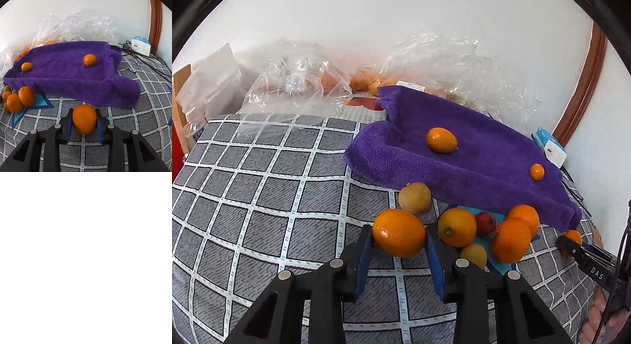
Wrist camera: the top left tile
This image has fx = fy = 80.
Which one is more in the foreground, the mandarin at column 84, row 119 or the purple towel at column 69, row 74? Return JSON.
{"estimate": "mandarin"}
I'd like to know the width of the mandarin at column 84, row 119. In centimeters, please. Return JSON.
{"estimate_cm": 3}
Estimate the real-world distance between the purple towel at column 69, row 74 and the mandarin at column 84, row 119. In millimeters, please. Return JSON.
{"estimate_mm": 124}
